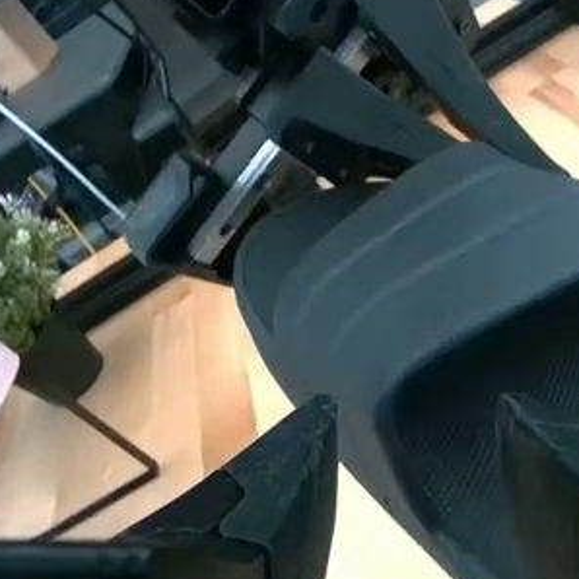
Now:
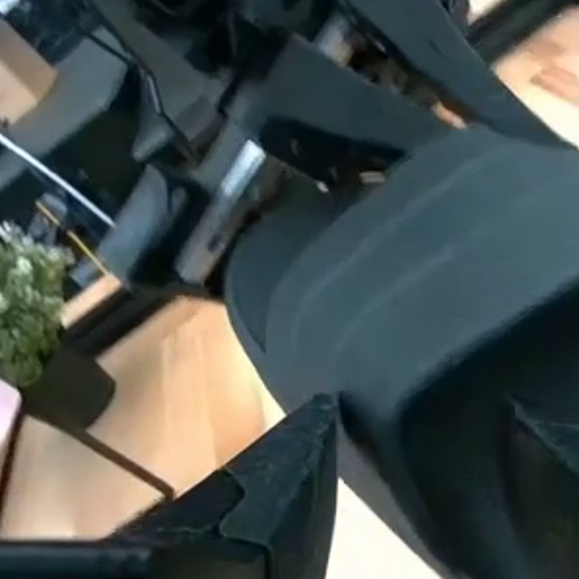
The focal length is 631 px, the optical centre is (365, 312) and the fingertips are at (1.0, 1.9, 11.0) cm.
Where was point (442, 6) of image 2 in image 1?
[454, 31]
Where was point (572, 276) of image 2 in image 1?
[551, 285]
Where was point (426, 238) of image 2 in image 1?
[428, 241]
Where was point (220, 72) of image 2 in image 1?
[245, 73]
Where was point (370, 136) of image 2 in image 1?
[380, 145]
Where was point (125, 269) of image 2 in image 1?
[146, 247]
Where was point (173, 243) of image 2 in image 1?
[189, 226]
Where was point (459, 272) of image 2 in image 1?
[454, 275]
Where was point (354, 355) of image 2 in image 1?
[355, 344]
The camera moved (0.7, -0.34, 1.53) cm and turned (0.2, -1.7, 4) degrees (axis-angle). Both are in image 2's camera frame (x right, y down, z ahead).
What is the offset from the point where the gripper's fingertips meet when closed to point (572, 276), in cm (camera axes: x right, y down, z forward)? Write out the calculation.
In image 1: (551, 285)
Lens distortion: small
Without the rotation = (551, 285) rotated by (-0.2, 1.7, -4) degrees = (569, 273)
Shift in x = 569 - 572 = -3 px, too small to triangulate
Estimated depth ≈ 9.7 cm
Right of the camera = (x - centre x) * depth / focal length = (572 - 365) * 9.7 / 631 = 3.2 cm
Down from the camera = (y - centre y) * depth / focal length = (276 - 312) * 9.7 / 631 = -0.6 cm
From the fingertips = (right, down, depth) - fingertips = (3.2, -0.6, 9.7) - (1.0, 1.9, 11.0) = (2.2, -2.5, -1.3) cm
Would closing now pinch that exact spot? no
